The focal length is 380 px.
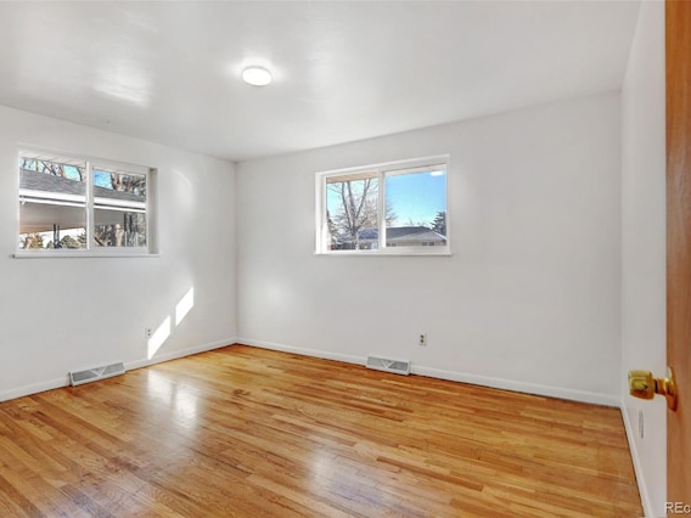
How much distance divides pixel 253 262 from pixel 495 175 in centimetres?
319

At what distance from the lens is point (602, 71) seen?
100 inches

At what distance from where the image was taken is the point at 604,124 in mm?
2883

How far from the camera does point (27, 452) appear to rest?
2.34 metres

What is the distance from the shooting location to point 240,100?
10.0 feet

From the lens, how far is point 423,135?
372 cm

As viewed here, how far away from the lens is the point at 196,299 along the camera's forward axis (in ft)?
15.5

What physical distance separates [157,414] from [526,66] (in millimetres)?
3650

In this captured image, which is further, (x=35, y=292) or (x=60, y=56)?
(x=35, y=292)

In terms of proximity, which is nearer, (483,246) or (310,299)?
(483,246)

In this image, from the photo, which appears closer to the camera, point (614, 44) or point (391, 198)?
point (614, 44)

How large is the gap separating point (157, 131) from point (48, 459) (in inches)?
117

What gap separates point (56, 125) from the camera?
11.5 feet

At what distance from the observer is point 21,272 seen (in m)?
3.30

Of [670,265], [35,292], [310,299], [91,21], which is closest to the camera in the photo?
[670,265]

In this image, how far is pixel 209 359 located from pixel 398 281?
2404mm

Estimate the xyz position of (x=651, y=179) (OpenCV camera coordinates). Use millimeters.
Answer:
(1361, -354, 1635)

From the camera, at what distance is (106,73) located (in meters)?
2.63

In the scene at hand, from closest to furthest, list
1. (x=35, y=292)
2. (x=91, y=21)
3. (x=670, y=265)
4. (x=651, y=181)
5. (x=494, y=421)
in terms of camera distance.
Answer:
(x=670, y=265) → (x=651, y=181) → (x=91, y=21) → (x=494, y=421) → (x=35, y=292)

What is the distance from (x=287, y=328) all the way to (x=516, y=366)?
2.66m

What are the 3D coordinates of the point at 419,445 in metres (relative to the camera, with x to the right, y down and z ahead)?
(0.46, 1.17, 2.35)

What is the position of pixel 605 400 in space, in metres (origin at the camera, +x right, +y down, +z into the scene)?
(2.04, 1.11, 2.89)

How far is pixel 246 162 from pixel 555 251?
153 inches
